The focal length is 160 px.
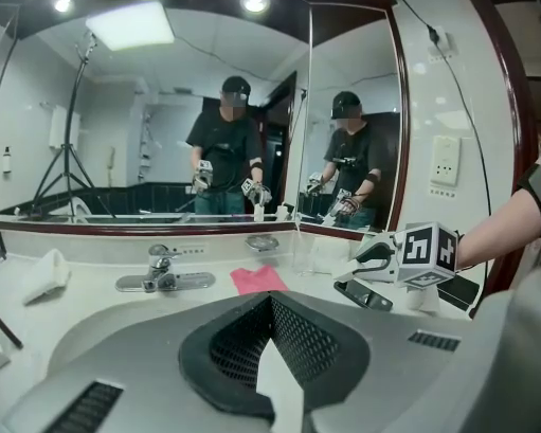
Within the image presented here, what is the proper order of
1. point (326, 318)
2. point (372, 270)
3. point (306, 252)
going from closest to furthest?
point (326, 318), point (372, 270), point (306, 252)

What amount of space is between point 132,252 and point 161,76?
202.9cm

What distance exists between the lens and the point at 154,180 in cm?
193.7

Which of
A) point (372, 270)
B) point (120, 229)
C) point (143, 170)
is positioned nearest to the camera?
point (372, 270)

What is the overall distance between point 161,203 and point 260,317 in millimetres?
2618

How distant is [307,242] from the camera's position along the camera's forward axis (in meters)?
0.58

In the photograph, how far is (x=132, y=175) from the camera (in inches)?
58.84

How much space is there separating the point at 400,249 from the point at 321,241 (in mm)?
337

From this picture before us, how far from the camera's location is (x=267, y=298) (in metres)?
0.10

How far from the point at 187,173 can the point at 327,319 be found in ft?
8.33

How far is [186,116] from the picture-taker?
1845mm

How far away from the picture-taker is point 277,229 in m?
0.57

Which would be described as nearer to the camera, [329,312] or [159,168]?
[329,312]

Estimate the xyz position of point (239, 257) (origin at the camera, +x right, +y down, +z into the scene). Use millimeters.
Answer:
(-105, 143, 536)

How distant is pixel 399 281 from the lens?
0.20 m

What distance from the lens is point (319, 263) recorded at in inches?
20.51

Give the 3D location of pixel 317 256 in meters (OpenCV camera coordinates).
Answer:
(0.162, 0.141, 0.538)

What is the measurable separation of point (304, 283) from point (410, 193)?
1.553ft

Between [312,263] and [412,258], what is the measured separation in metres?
0.36

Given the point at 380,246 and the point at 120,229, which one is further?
the point at 120,229

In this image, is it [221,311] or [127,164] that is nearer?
[221,311]

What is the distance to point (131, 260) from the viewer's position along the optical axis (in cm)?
38.8

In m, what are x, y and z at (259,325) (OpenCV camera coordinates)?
(-0.007, 0.070, 0.091)
